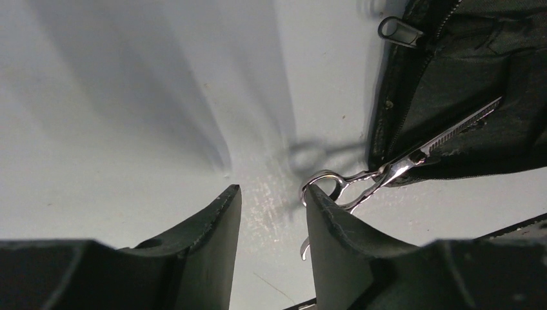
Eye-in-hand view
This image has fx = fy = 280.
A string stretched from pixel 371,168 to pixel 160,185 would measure 12.8 cm.
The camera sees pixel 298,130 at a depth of 15.4 cm.
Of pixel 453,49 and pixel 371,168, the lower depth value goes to pixel 453,49.
